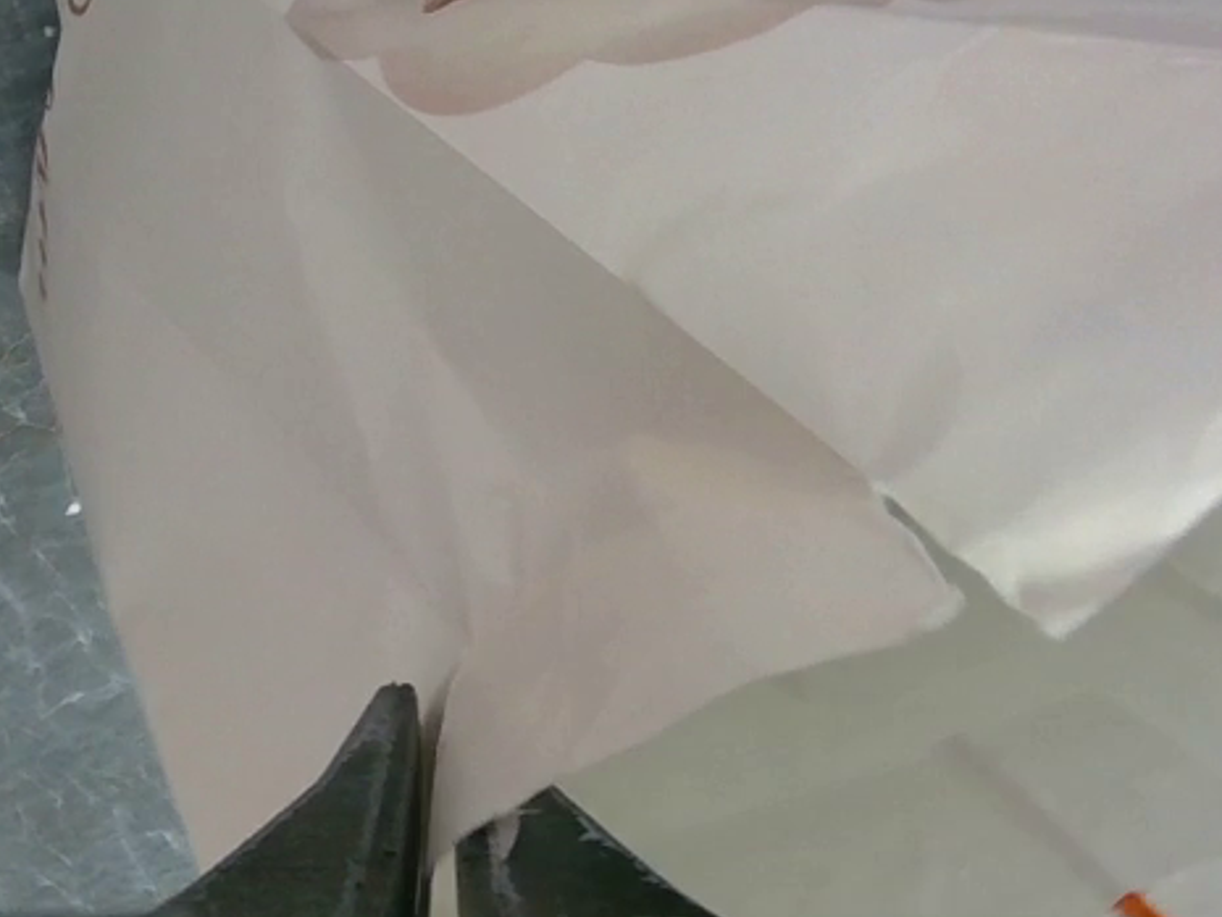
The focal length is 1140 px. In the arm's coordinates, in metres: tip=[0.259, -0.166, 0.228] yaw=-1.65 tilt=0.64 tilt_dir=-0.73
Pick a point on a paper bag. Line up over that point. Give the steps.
Paper bag: at (597, 248)
Where the gripper would land: (133, 367)
Gap right in the picture: about 0.010 m
Gap up in the picture: about 0.059 m
Picture right, in the arm's axes = (cos(yaw), sin(yaw)) = (cos(-1.65), sin(-1.65)) = (-0.079, -0.997)
Picture up, in the arm's axes = (-sin(yaw), cos(yaw)) = (0.997, -0.079)
Move = gap right * picture right + gap up * picture up = 0.010 * (-0.079, -0.997) + 0.059 * (0.997, -0.079) = (0.058, -0.015) m
Goal = tip + move = (0.259, -0.166) + (0.058, -0.015) = (0.317, -0.181) m
Length of the move = sqrt(0.058^2 + (-0.015)^2) = 0.060 m
Lined up to begin with (within 0.02 m)? 0.060 >= 0.02, so no
